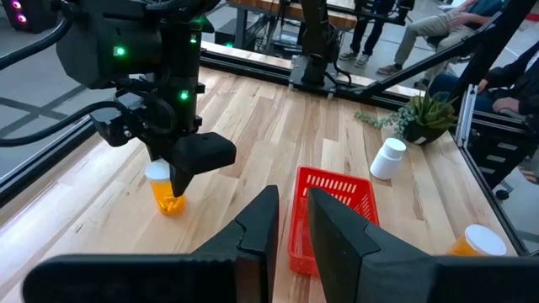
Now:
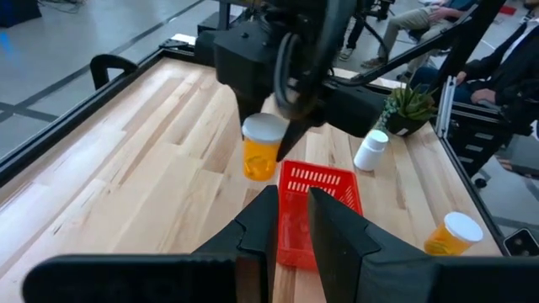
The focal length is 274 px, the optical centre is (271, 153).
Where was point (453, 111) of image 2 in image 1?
[474, 120]
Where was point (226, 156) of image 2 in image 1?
[242, 161]
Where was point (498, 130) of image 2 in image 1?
[522, 141]
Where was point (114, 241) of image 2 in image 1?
[132, 242]
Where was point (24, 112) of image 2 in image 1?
[49, 114]
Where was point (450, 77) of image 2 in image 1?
[472, 85]
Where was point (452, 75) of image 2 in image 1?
[473, 83]
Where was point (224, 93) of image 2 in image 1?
[241, 98]
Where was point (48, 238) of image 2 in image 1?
[70, 236]
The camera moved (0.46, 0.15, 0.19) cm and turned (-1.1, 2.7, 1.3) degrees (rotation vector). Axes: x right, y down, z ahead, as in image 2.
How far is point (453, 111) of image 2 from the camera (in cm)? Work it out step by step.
Match in image 1: (474, 120)
Lens distortion: small
Without the rotation = (474, 120) rotated by (1.1, -2.7, -1.3) degrees = (454, 111)
Disparity in x = 454 - 453 = 1 px, too small to triangulate
Estimated depth ≈ 72.3 cm
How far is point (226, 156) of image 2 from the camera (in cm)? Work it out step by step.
Match in image 1: (242, 161)
Lens distortion: small
Without the rotation = (242, 161) rotated by (1.1, -2.7, -1.3) degrees = (229, 157)
Disparity in x = 229 - 226 = 3 px, too small to triangulate
Estimated depth ≈ 48.1 cm
